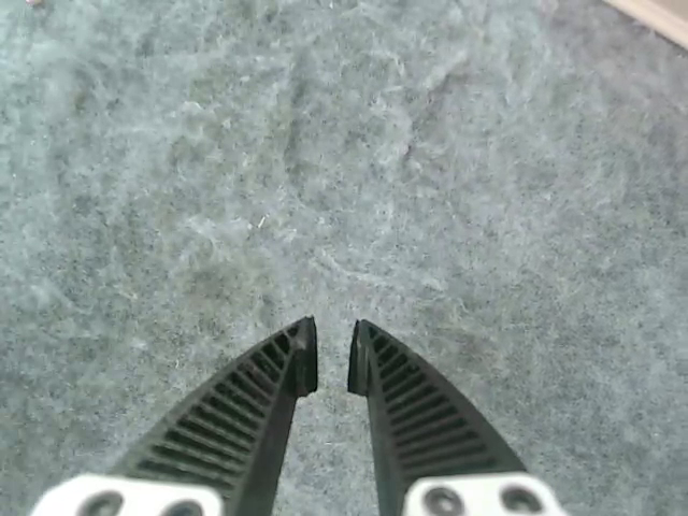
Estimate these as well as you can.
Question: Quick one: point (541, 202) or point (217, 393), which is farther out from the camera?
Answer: Point (541, 202).

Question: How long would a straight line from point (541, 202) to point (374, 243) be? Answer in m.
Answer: 0.065m.

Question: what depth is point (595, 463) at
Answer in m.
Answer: 0.176m.

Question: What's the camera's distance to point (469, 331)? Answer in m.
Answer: 0.179m.

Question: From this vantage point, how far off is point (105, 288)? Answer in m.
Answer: 0.179m.

